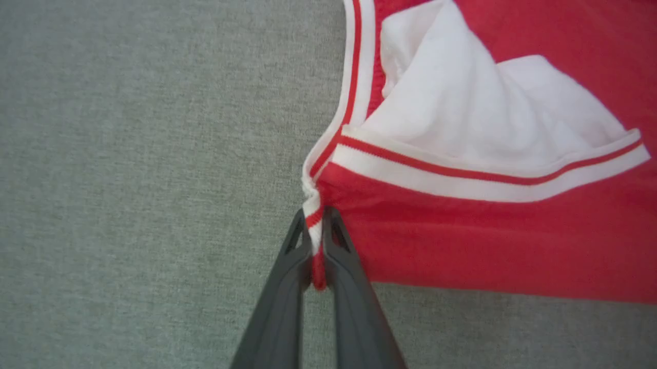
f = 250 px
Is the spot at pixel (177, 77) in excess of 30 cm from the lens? No
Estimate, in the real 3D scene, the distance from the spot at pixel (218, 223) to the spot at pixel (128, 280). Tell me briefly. About 5 cm apart.
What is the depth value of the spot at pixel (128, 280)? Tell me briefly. Roughly 12 cm.
